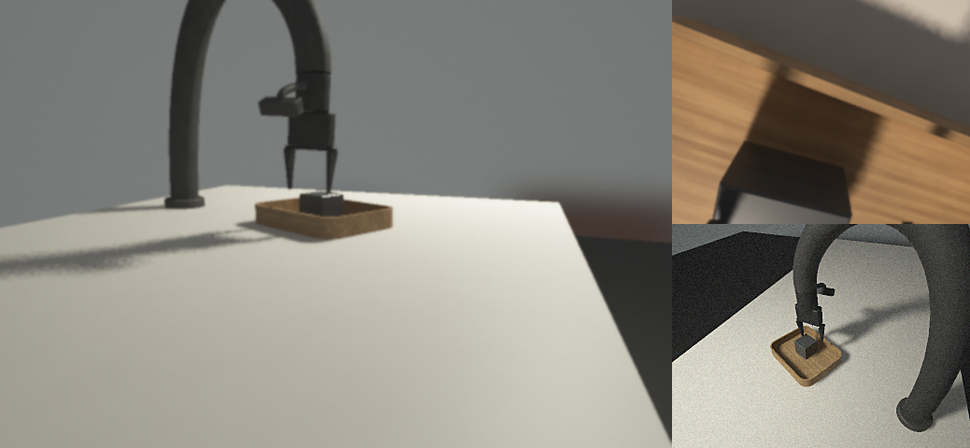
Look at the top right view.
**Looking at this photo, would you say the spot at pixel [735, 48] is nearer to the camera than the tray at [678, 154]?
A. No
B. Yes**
B

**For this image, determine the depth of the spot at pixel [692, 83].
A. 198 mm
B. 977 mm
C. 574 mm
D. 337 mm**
A

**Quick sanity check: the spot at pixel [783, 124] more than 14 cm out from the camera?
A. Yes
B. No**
A

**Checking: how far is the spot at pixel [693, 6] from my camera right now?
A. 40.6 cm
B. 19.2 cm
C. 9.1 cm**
B

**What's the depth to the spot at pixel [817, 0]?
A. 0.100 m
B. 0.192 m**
B

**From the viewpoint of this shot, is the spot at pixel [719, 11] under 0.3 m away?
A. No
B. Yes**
B

